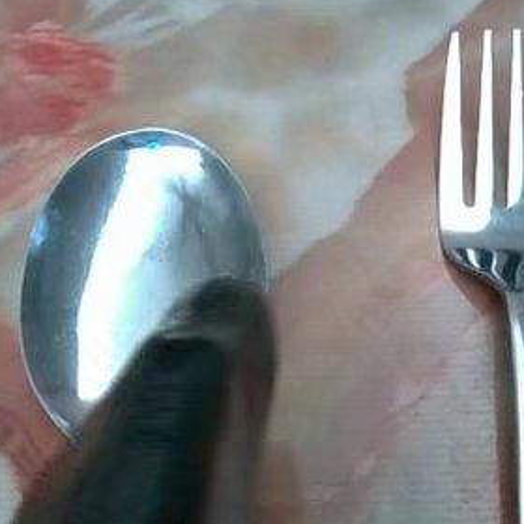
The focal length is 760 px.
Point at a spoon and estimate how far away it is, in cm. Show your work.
Location: (145, 259)
Edge pixels: (23, 337), (233, 172)
Span in pixels = √((233 − 23)² + (337 − 172)²) = 267 px
Real span ≈ 4.3 cm
Distance from the camera = focal length × real span / span in pixels = 760 × 4.3 / 267 = 12.2 cm
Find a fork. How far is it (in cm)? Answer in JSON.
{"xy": [511, 219], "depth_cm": 13.8}
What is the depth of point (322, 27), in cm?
18.3
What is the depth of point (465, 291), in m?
0.132
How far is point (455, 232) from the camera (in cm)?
13.7
